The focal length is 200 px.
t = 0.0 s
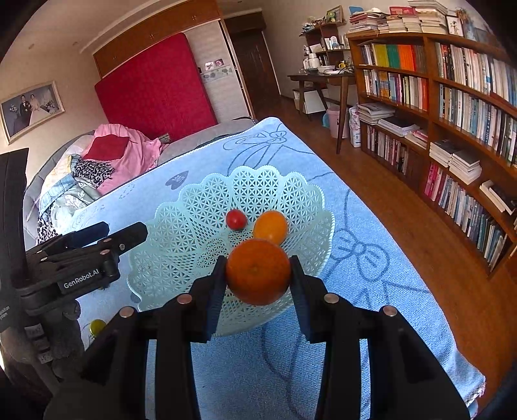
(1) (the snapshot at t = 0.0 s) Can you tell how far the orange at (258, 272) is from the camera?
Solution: 9.8 cm
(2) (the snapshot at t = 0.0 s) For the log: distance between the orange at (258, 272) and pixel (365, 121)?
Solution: 177.3 cm
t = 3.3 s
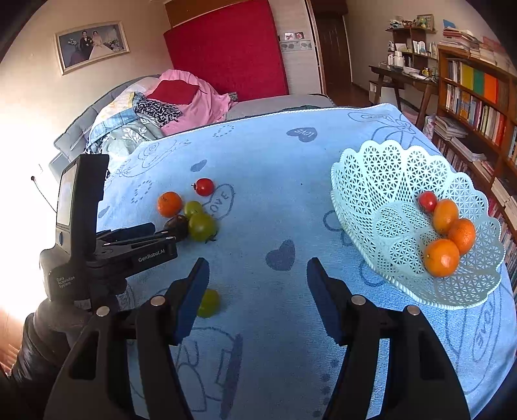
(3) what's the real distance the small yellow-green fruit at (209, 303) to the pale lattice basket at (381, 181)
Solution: 24.0 cm
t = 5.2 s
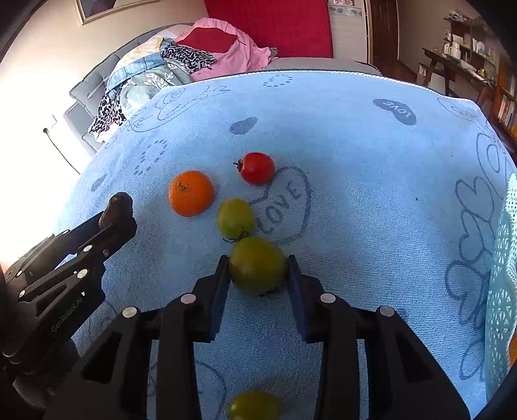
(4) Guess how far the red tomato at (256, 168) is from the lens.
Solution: 15.8 cm
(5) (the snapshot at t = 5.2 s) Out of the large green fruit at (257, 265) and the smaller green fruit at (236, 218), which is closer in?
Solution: the large green fruit
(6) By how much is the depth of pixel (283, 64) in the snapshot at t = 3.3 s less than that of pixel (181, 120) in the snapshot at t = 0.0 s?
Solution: 36.5 cm
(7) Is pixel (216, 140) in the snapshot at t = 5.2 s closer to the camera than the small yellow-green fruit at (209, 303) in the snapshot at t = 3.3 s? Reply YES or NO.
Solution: NO
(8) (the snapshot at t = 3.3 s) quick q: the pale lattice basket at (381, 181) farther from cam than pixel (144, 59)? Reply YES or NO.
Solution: NO
